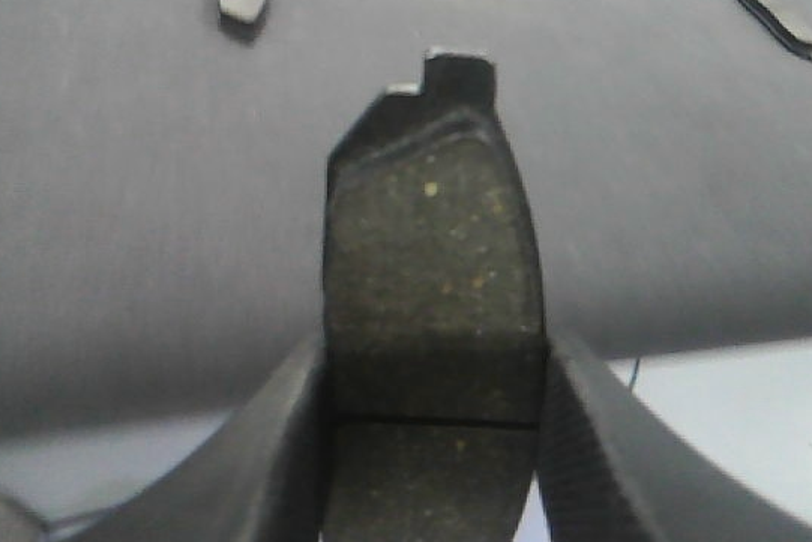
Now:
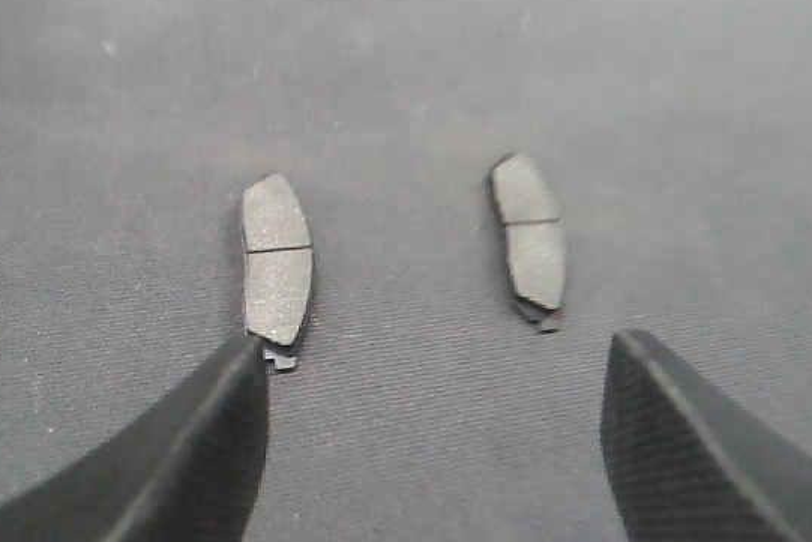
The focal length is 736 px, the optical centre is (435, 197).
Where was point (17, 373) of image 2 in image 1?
[47, 15]
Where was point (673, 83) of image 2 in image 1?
out of view
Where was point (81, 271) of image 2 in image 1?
out of view
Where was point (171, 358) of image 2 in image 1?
[162, 23]
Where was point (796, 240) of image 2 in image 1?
[623, 31]
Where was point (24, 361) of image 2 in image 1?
[53, 9]
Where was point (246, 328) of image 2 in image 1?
[218, 8]
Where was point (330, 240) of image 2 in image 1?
out of view
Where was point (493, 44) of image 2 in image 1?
out of view
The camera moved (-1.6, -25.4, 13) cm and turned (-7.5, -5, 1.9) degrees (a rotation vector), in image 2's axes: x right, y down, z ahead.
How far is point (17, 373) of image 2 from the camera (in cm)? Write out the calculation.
Match in image 1: (47, 15)
Lens distortion: small
Corrected for the turn = (47, 15) rotated by (7.5, 5, -1.9) degrees = (105, -69)
Shift in y = -69 - 373 = -442 px
Pixels from centre = -69 - 197 = -266 px
Depth = (focal length * move down - pixels from centre * move ahead) / shift = (736 * (-25.4) - (-266) * 13) / (-442) = (-18694.4 - (-3458)) / (-442) = -15236.4 / (-442) = 34.5 cm
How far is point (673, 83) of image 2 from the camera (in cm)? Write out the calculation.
Match in image 1: out of view, so can't triangulate
Depth by eye: about 52.2 cm
